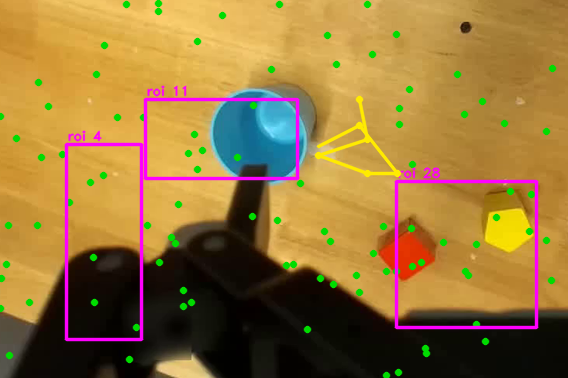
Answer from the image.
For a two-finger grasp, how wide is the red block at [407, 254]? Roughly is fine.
2 inches
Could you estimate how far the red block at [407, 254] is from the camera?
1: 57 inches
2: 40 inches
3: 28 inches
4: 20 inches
4
